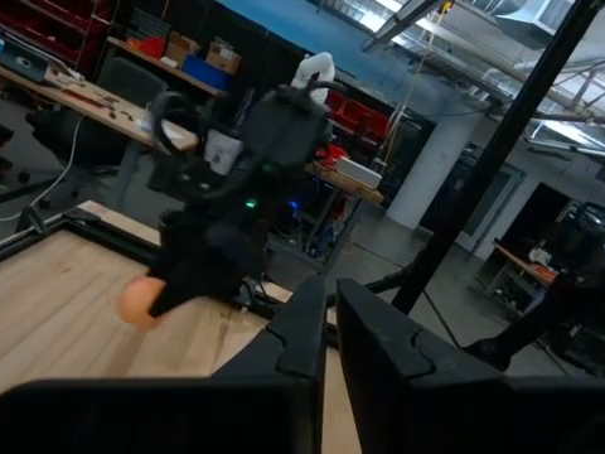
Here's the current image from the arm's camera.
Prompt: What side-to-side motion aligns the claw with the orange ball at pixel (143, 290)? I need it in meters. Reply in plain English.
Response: Roughly 0.153 m to the left for the orange ball at pixel (143, 290).

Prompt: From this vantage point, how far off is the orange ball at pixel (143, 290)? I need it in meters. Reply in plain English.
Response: 0.380 m or so.

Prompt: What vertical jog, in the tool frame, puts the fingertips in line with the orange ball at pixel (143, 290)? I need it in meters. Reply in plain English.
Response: The up/down move of the end effector in its own frame that lines it up with the orange ball at pixel (143, 290) is 0.127 m down.

